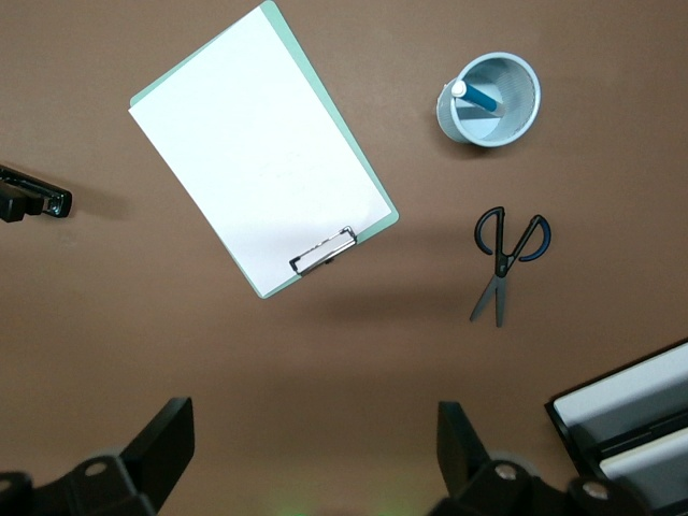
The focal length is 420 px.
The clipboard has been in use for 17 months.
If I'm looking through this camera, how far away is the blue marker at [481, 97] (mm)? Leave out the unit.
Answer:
442
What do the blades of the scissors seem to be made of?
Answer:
Metal
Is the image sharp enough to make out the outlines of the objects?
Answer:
Yes, the outlines of the objects are clear enough to make out.
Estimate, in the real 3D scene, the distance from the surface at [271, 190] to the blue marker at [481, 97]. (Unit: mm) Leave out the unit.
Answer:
275
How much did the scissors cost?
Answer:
Can't tell from the photo.
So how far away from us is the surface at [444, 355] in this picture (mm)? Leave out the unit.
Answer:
585
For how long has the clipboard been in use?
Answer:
The clipboard has been in use for 17 months.
